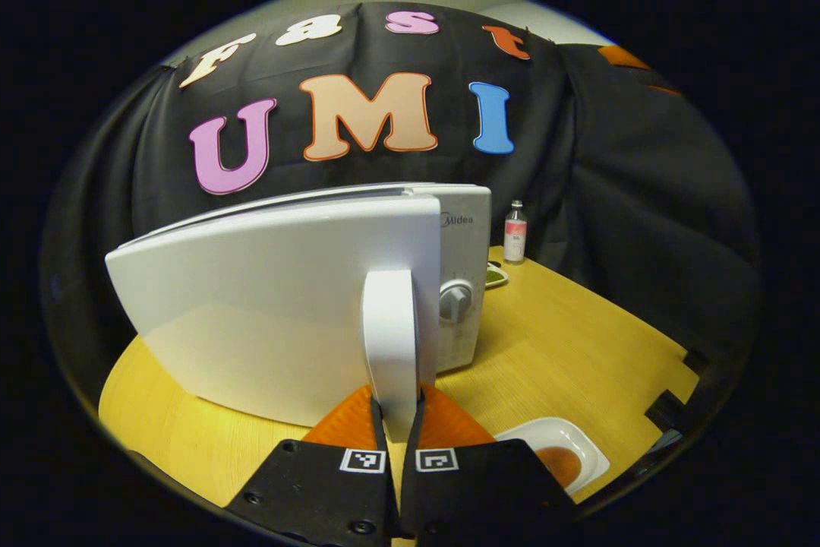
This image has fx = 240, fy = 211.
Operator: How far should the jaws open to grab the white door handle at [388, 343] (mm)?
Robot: approximately 20 millimeters
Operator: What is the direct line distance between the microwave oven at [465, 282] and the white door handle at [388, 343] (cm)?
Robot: approximately 13.7 centimeters
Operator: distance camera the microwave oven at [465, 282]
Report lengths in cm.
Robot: approximately 21.1 centimeters
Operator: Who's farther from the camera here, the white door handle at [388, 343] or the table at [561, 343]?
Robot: the table
